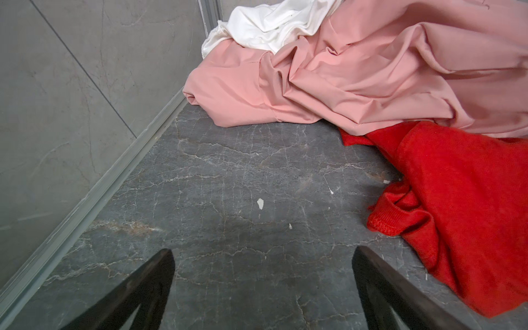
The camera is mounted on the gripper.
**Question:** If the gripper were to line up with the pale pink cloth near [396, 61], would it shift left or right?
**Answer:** Right

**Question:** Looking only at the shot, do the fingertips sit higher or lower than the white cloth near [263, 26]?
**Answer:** Lower

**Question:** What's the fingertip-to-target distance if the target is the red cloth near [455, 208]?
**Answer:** ~14.3 cm

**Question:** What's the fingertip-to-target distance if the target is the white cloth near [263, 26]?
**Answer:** ~25.9 cm

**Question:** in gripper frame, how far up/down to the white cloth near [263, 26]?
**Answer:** 12.2 cm up

